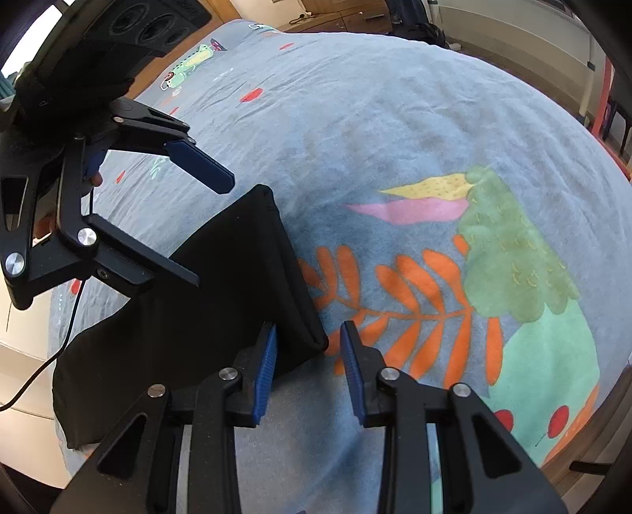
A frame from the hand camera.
Input: camera to the spot at pixel 246,450 distance pls
Answer in inches.
Output: 4.8
Input: depth check: the spot at pixel 158,205 vs the spot at pixel 349,122, which is farther
Output: spot at pixel 158,205
Input: Compute the depth of the spot at pixel 274,179 in camera coordinates. Answer in inches.
Output: 7.6
Input: So how far is the spot at pixel 274,179 from the spot at pixel 158,205? Answer in inches.
Output: 7.3
Input: Which has the larger depth value, the spot at pixel 282,88 or the spot at pixel 142,346?
Output: spot at pixel 282,88
Input: Can you estimate how far the spot at pixel 219,348 is from the spot at pixel 246,450? Answer in inches.
Output: 2.9
Input: Say the depth of the spot at pixel 219,348. Answer in inches.
Output: 5.4
